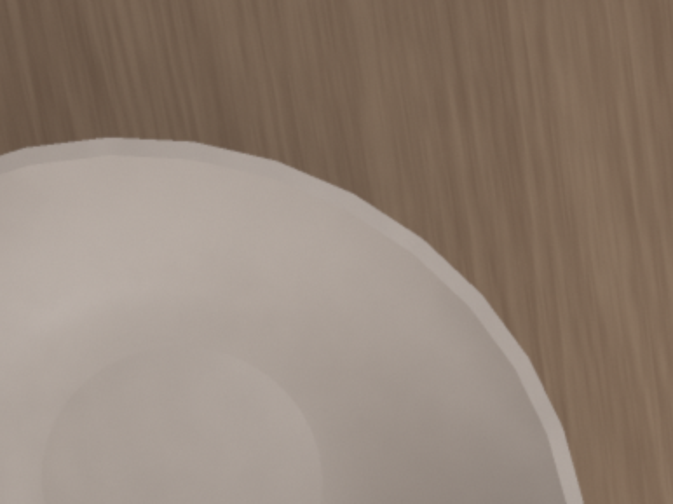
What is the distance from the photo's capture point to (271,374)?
176 millimetres

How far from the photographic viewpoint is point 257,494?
18.0cm

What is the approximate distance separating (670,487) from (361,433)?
0.262ft

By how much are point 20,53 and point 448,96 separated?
3.95 inches

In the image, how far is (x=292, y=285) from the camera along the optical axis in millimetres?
162

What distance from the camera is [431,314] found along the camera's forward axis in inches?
5.66

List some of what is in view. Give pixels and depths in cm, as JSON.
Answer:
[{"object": "bowl", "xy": [194, 382], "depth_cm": 17.5}]

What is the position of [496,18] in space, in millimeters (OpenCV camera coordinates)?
(37, -54, 171)

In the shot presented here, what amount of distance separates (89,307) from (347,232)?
69mm

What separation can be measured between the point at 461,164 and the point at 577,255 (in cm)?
3.6

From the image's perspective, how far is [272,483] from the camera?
17.9 centimetres

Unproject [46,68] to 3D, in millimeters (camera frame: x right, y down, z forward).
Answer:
(-67, -43, 168)

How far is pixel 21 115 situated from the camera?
0.557 ft

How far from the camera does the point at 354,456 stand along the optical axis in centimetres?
17.8

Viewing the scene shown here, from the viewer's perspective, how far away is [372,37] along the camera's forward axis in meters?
0.170
